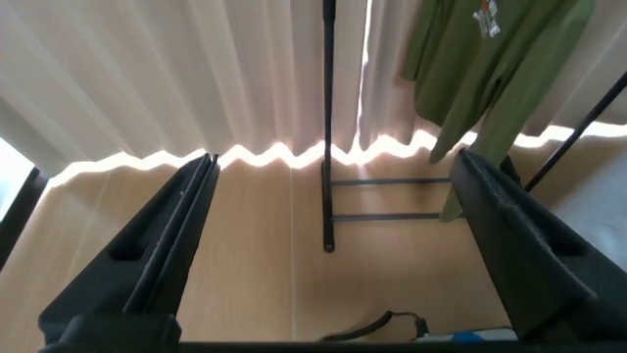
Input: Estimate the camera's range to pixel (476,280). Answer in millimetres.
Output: 1023
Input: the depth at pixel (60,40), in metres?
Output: 0.906
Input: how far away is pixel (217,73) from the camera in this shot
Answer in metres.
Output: 1.033
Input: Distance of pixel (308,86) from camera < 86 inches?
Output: yes
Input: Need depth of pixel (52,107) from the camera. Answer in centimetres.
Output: 111.6
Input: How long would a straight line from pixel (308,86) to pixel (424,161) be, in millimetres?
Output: 573
